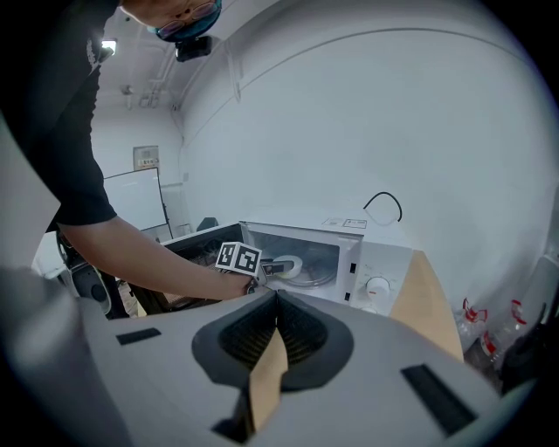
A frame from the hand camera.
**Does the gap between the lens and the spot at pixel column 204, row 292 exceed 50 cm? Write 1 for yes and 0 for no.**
0

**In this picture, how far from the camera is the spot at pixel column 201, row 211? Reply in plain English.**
In this image, the depth of the spot at pixel column 201, row 211 is roughly 1.766 m.

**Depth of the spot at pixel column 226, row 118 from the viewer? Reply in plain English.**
The depth of the spot at pixel column 226, row 118 is 1.034 m.

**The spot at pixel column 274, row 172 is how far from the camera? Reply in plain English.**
The range from the camera to the spot at pixel column 274, row 172 is 0.898 m.

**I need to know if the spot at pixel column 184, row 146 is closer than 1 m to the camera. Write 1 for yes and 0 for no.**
0

